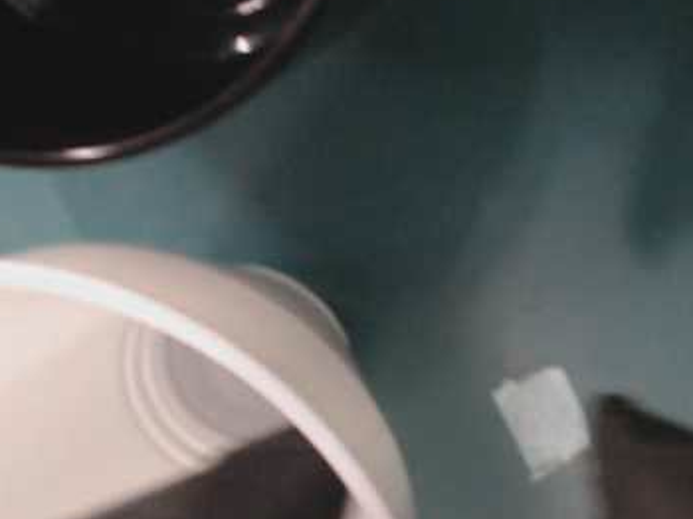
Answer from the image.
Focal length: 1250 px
Q1. what is distance of the small pale square near (541, 420) to the camera
I need it in cm. Roughly is fine.
A1. 20

